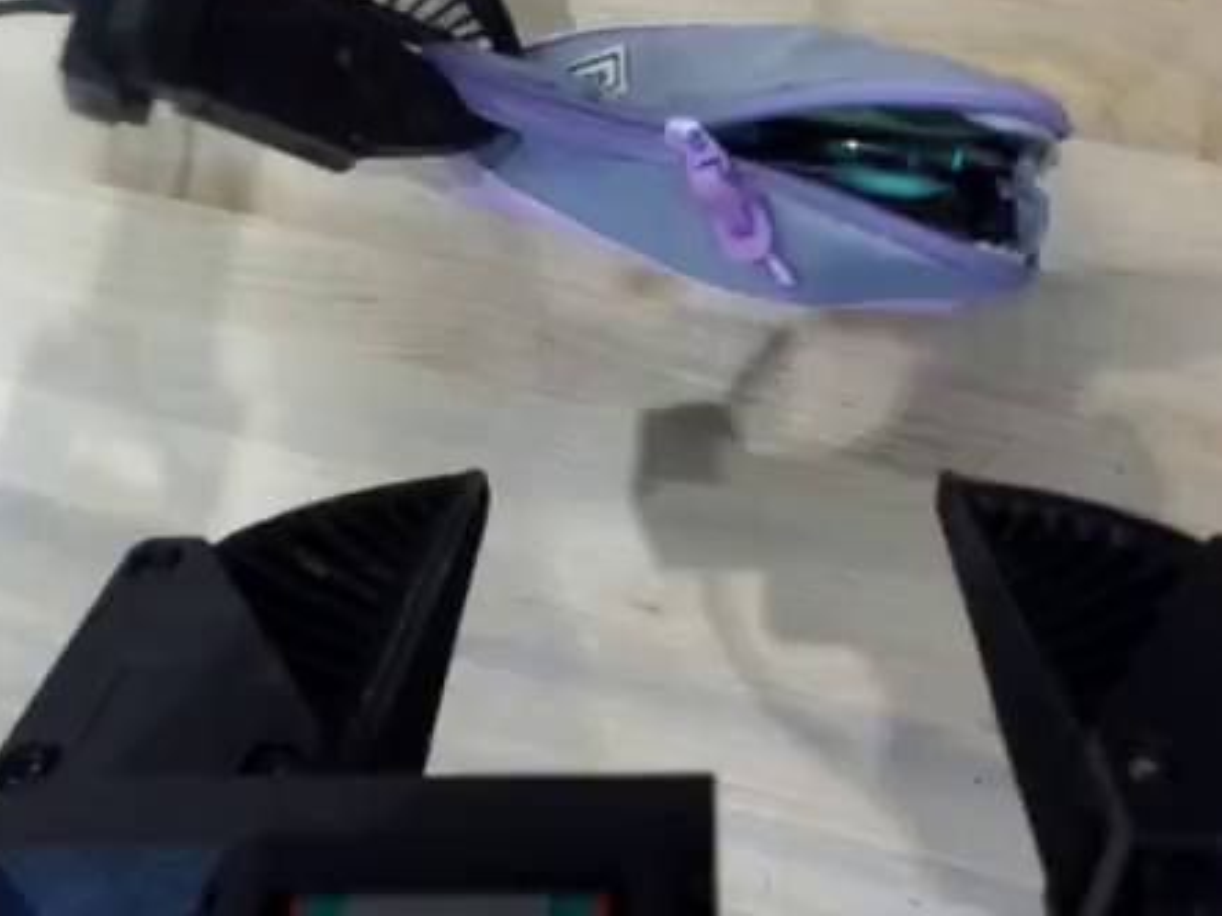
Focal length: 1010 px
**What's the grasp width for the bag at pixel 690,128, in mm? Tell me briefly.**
The bag at pixel 690,128 is roughly 85 mm across.

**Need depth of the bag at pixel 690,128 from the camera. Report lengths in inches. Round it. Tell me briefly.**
The estimated depth of the bag at pixel 690,128 from the camera is 12 in.

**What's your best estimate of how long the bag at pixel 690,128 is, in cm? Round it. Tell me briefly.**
Judging from the image, the bag at pixel 690,128 is about 19 cm long.

